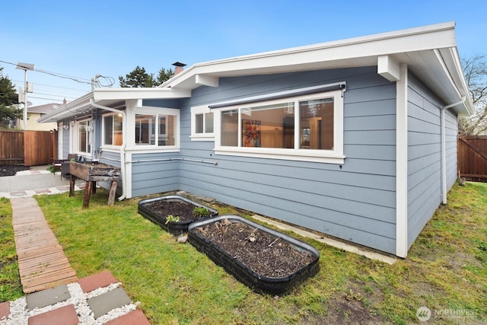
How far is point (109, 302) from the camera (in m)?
2.057
